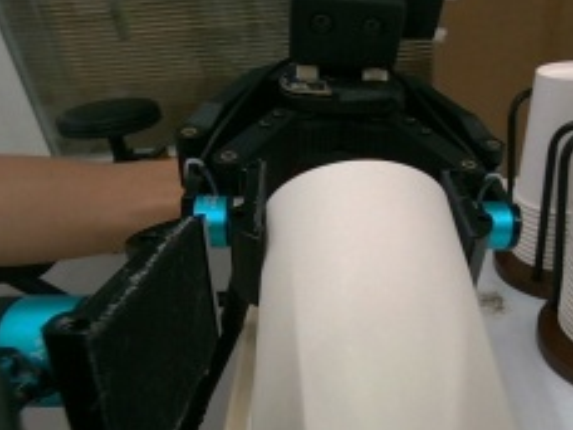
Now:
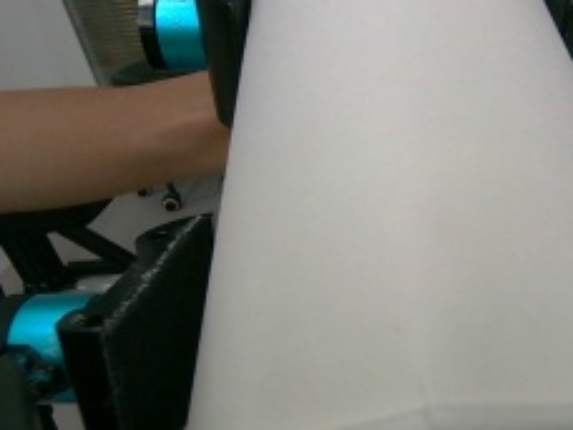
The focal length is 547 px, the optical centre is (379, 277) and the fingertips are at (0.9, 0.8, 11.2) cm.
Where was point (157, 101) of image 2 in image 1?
[130, 182]
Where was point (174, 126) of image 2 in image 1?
[147, 208]
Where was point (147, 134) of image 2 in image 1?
[119, 211]
